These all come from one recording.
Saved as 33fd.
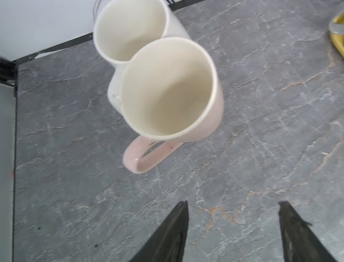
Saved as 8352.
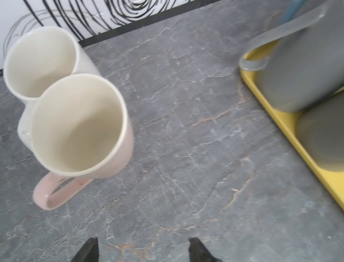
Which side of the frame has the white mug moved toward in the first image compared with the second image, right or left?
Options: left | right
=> right
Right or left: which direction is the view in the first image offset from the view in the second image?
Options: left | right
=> left
